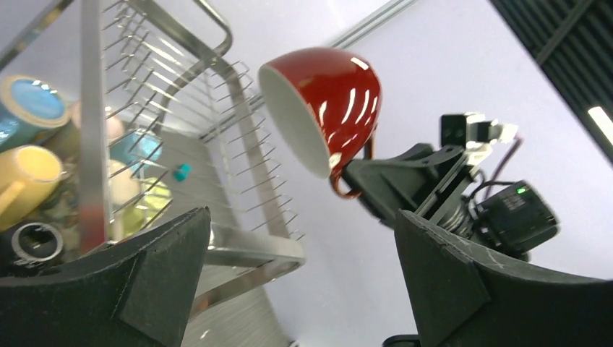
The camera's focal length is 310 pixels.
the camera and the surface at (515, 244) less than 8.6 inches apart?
no

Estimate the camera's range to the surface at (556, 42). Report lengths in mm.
2297 millimetres

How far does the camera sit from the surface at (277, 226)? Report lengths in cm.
38.9 centimetres

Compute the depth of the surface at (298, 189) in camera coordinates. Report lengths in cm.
97.0 centimetres

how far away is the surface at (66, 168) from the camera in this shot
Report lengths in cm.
49.5 centimetres

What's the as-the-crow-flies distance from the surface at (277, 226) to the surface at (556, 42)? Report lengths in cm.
288.8 centimetres

